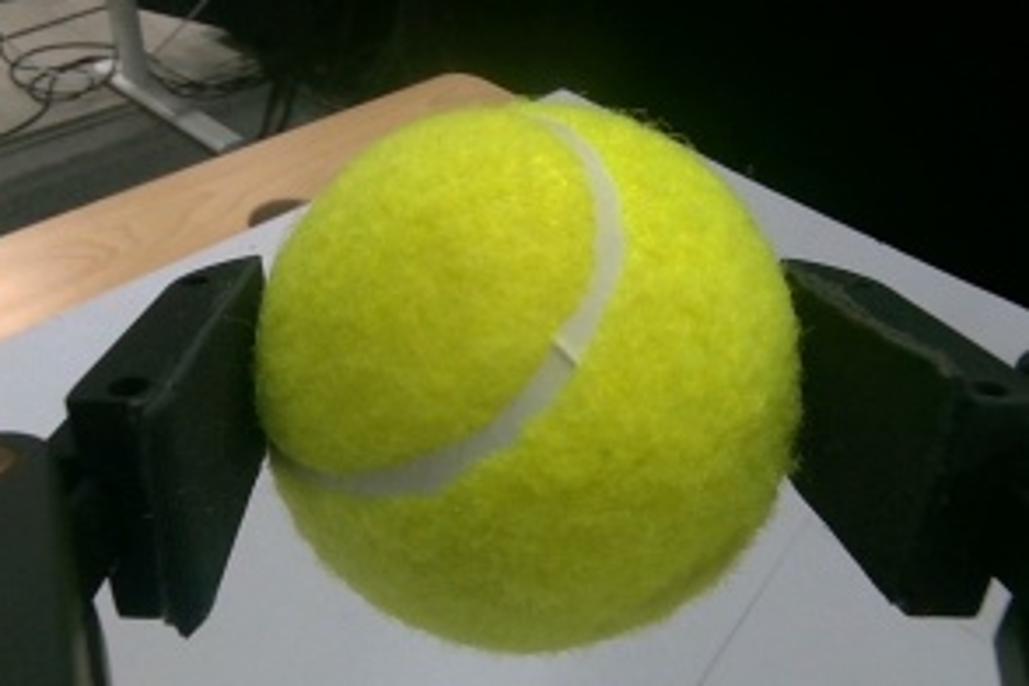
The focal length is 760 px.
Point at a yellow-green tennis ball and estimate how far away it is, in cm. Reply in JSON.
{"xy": [526, 330], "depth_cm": 7.9}
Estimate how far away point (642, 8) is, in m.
1.201
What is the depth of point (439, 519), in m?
0.083
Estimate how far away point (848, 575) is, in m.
0.293
